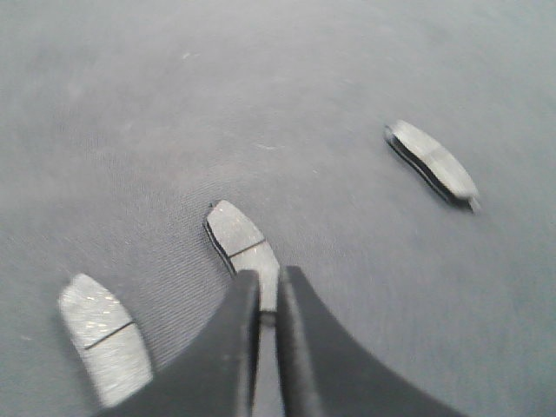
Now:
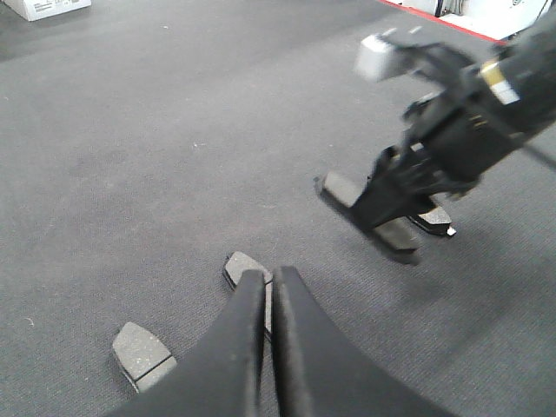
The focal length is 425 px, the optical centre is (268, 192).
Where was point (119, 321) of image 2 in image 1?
[71, 269]
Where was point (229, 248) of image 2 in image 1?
[214, 194]
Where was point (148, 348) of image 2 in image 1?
[105, 311]
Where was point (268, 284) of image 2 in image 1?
[257, 246]
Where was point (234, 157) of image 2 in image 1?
[232, 79]
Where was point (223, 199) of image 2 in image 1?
[213, 130]
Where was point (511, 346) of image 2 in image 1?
[524, 351]
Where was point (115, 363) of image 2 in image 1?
[62, 323]
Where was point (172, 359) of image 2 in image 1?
[133, 326]
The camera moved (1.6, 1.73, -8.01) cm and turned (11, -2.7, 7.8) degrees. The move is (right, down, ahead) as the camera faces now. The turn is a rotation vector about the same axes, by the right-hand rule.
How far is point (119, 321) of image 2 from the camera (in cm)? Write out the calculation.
Match in image 1: (71, 269)
Lens distortion: small
Corrected for the turn = (71, 269) rotated by (-11, 2.7, -7.8) degrees = (102, 381)
Disparity in y = 381 - 321 = 60 px
Pixels from centre = 381 - 192 = 189 px
Depth = (focal length · move down - pixels from centre · move ahead) / disparity = (425 · 1.73 - 189 · (-8.01)) / 60 = (735.25 - (-1513.89)) / 60 = 2249.14 / 60 = 37.5 cm
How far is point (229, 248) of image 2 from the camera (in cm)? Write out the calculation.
Match in image 1: (214, 194)
Lens distortion: small
Corrected for the turn = (214, 194) rotated by (-11, 2.7, -7.8) degrees = (240, 282)
Disparity in y = 282 - 248 = 34 px
Pixels from centre = 282 - 192 = 90 px
Depth = (focal length · move down - pixels from centre · move ahead) / disparity = (425 · 1.73 - 90 · (-8.01)) / 34 = (735.25 - (-720.9)) / 34 = 1456.15 / 34 = 42.8 cm
